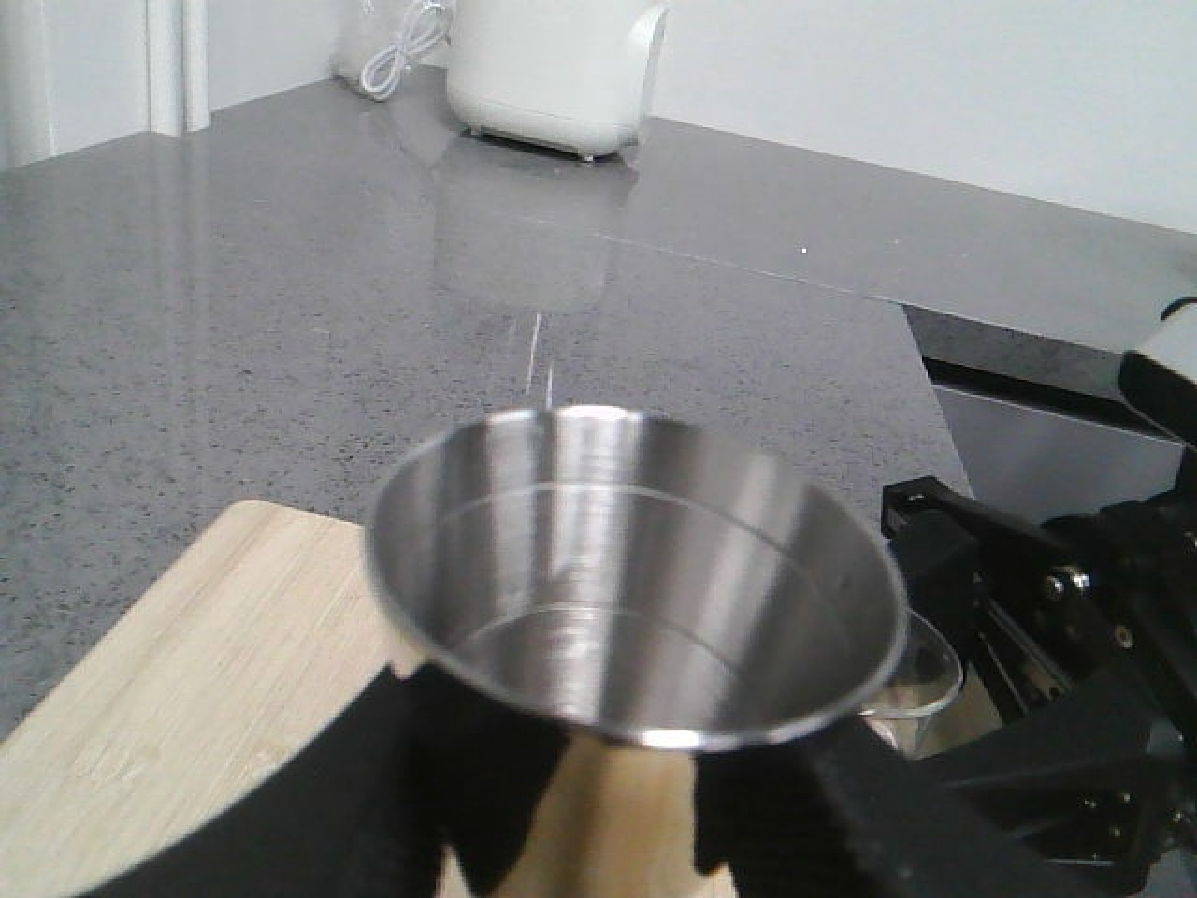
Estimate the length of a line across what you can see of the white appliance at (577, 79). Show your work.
True size ≈ 20.1 cm
Edges: (447, 79), (653, 79)
Size in pixels = 653 − 447 = 206 px
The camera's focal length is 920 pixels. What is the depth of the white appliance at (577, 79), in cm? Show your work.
Distance from the camera = focal length × true size / size in pixels = 920 × 20.1 / 206 = 89.8 cm
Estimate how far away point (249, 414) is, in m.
0.41
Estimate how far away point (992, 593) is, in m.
0.27
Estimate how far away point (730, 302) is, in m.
0.66
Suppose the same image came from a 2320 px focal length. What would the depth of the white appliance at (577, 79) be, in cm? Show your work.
Distance from the camera = focal length × true size / size in pixels = 2320 × 20.1 / 206 = 226.4 cm
